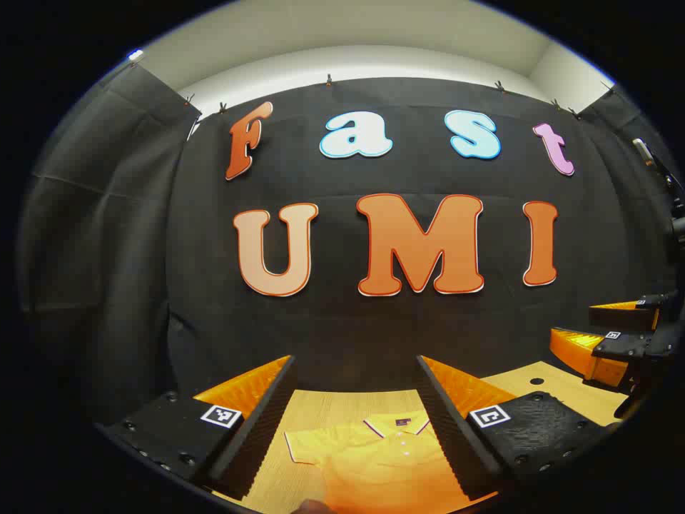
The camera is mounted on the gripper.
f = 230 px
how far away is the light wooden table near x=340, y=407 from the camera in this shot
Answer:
577 millimetres
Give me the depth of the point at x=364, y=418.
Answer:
503 millimetres
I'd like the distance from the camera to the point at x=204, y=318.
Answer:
718 millimetres
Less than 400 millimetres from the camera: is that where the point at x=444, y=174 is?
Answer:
No
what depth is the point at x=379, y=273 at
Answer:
652 millimetres
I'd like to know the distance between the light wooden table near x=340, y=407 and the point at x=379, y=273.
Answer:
506 millimetres
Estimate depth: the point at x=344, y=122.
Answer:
706 millimetres
